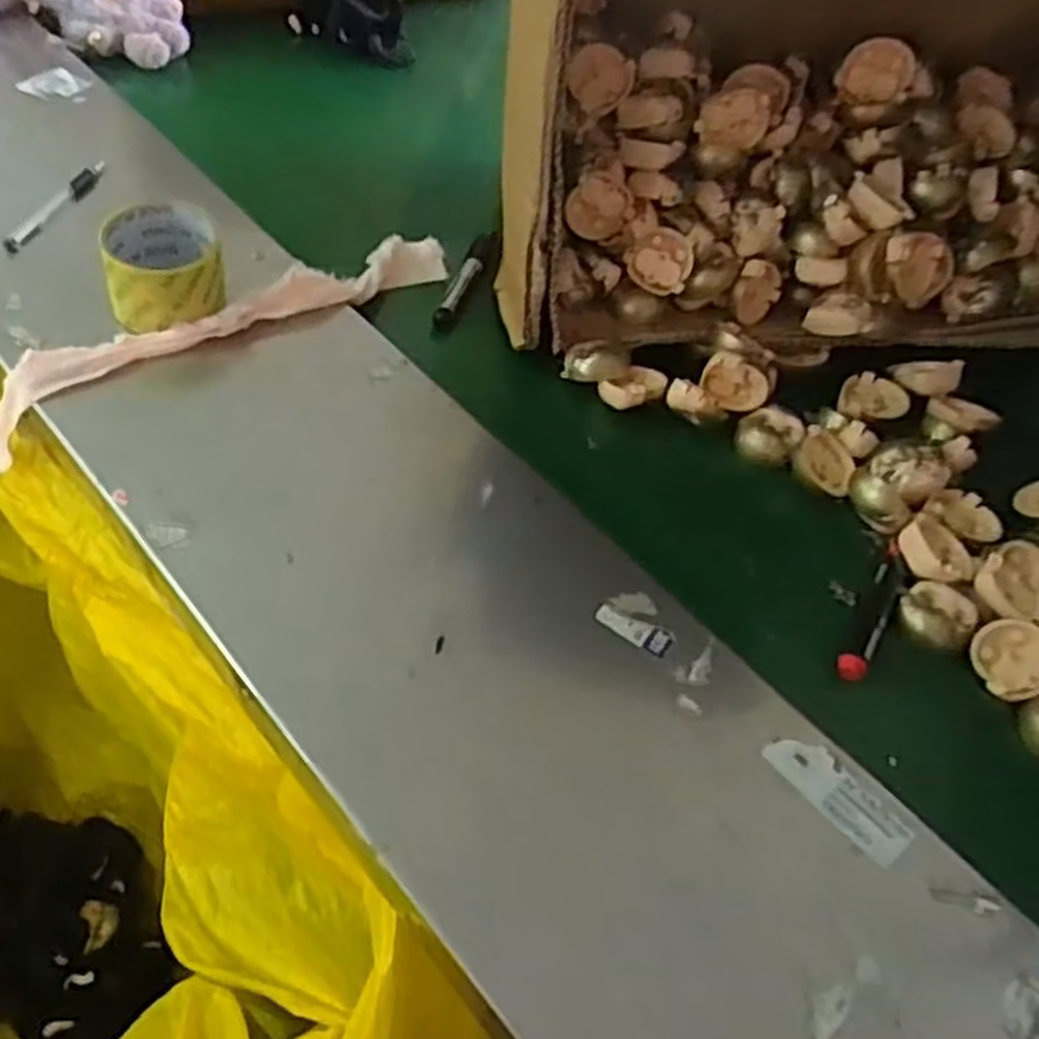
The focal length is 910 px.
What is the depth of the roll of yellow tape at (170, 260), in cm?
66.7
